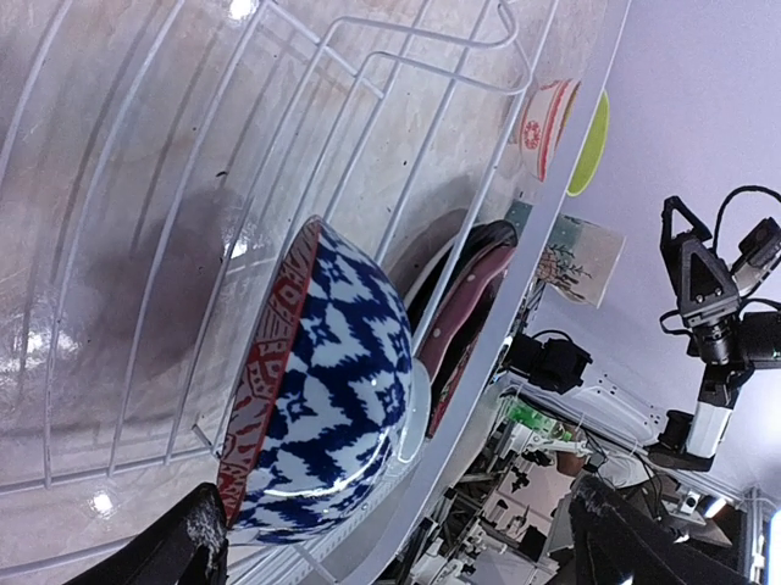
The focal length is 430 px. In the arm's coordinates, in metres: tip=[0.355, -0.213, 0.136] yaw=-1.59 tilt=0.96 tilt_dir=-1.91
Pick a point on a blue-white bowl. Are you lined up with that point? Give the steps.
Blue-white bowl: at (315, 427)
Where the gripper would land if lowered straight down: (348, 474)
Error right in the image ~ 0.001 m
Error up in the image ~ 0.013 m
Image right, in the arm's axes = (cos(yaw), sin(yaw)) = (cos(-1.59), sin(-1.59)) = (-0.019, -1.000)
Image up, in the arm's axes = (-sin(yaw), cos(yaw)) = (1.000, -0.019)
Move = error right * image right + error up * image up = 0.001 * (-0.019, -1.000) + 0.013 * (1.000, -0.019) = (0.013, -0.001) m
New position = tip + move = (0.355, -0.213) + (0.013, -0.001) = (0.368, -0.214) m
Distance to move = sqrt(0.013**2 + (-0.001)**2) = 0.013 m
Lined up (within 0.02 m)? 0.013 < 0.02, so yes
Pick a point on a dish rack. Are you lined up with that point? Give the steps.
Dish rack: at (443, 57)
Where the gripper would land if lowered straight down: (348, 474)
Error right in the image ~ 0.226 m
Error up in the image ~ 0.049 m
Image right, in the arm's axes = (cos(yaw), sin(yaw)) = (cos(-1.59), sin(-1.59)) = (-0.019, -1.000)
Image up, in the arm's axes = (-sin(yaw), cos(yaw)) = (1.000, -0.019)
Move = error right * image right + error up * image up = 0.226 * (-0.019, -1.000) + 0.049 * (1.000, -0.019) = (0.045, -0.227) m
New position = tip + move = (0.355, -0.213) + (0.045, -0.227) = (0.400, -0.440) m
Distance to move = sqrt(0.045**2 + (-0.227)**2) = 0.231 m
Lined up (within 0.02 m)? 0.231 >= 0.02, so no
